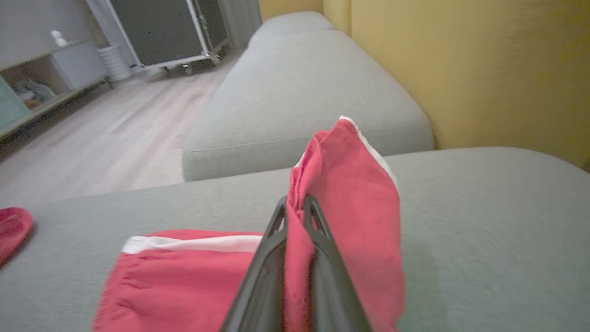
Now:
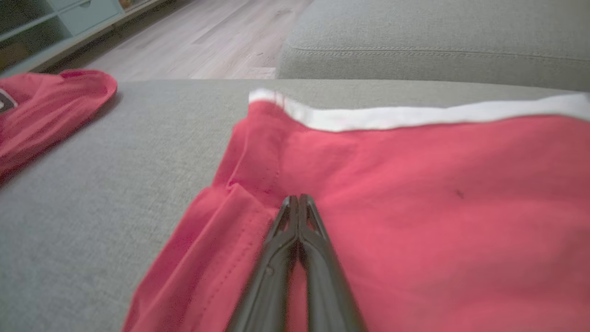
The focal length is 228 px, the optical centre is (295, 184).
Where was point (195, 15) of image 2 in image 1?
[111, 106]
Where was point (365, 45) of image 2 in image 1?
[242, 143]
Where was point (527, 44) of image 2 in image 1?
hidden
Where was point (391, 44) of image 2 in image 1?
[259, 140]
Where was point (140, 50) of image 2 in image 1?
[52, 147]
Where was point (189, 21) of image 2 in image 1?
[104, 112]
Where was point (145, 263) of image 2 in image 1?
out of view
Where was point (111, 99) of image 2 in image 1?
[28, 233]
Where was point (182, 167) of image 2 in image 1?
[90, 283]
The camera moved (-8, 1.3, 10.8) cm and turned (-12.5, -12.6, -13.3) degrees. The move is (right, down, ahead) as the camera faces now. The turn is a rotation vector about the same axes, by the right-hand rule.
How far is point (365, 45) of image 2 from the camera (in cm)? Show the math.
Match in image 1: (242, 143)
Lens distortion: small
Corrected for the turn = (242, 143) rotated by (12.5, 12.6, 13.3) degrees = (308, 84)
Parallax in x = 308 - 365 = -57 px
Pixels from centre = 308 - 295 = 13 px
Depth = (focal length * move right - pixels from centre * move ahead) / parallax = (228 * (-8) - 13 * 10.8) / (-57) = (-1824 - 140.4) / (-57) = -1964.4 / (-57) = 34.5 cm
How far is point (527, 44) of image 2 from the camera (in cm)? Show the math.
Match in image 1: hidden, so can't triangulate
Depth: about 27.6 cm
